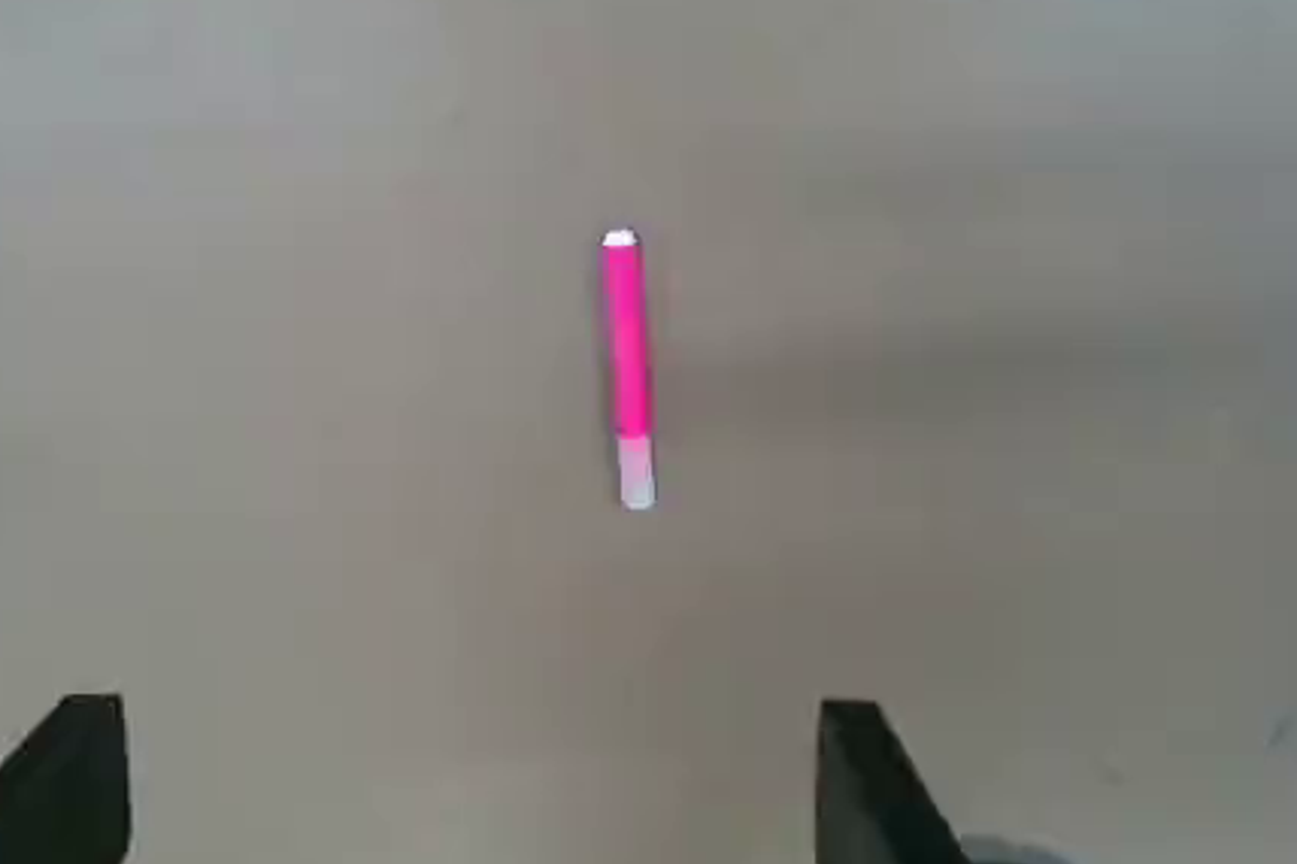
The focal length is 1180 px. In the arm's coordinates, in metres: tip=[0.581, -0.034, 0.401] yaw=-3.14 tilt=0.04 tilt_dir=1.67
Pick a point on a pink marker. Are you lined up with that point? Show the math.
Pink marker: pixel (619, 244)
Spot straight below the gripper: (535, 299)
Offset right in the image: about 0.039 m
Offset up in the image: about 0.027 m
Image right, in the arm's axes = (cos(yaw), sin(yaw)) = (cos(-3.14), sin(-3.14)) = (-1.000, -0.002)
Image up, in the arm's axes = (-sin(yaw), cos(yaw)) = (0.002, -1.000)
Move = offset right * image right + offset up * image up = 0.039 * (-1.000, -0.002) + 0.027 * (0.002, -1.000) = (-0.039, -0.027) m
Goal = tip + move = (0.581, -0.034) + (-0.039, -0.027) = (0.542, -0.061) m
Length of the move = sqrt((-0.039)^2 + (-0.027)^2) = 0.047 m
Lined up (within 0.02 m)? 0.047 >= 0.02, so no
